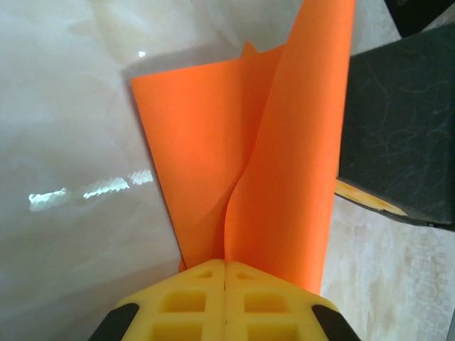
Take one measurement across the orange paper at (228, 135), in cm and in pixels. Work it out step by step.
True size ≈ 5.5 cm
Endpoints: (144, 126), (339, 147)
Apparent size = √((339 - 144)² + (147 - 126)²) = 196 px
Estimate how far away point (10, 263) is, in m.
0.061
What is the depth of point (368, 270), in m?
0.198
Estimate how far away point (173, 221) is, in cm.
8.9
